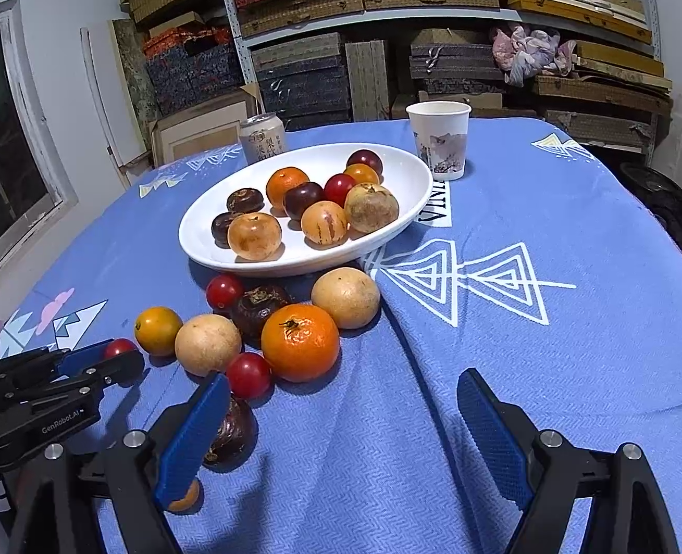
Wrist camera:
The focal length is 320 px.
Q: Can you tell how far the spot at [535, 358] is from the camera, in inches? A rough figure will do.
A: About 6 inches.
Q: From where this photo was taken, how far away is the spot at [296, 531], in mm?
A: About 113 millimeters.
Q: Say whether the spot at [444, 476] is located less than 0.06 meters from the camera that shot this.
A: No.
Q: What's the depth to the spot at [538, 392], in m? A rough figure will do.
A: About 0.14 meters.
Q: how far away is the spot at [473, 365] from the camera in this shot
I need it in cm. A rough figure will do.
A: About 16 centimeters.
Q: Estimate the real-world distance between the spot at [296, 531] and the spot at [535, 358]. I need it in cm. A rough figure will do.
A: About 16 centimeters.
